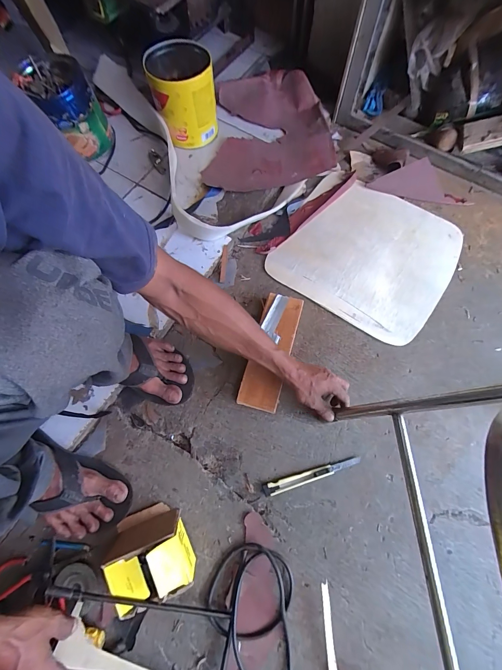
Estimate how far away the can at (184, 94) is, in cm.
69.9
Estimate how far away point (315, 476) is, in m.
0.536
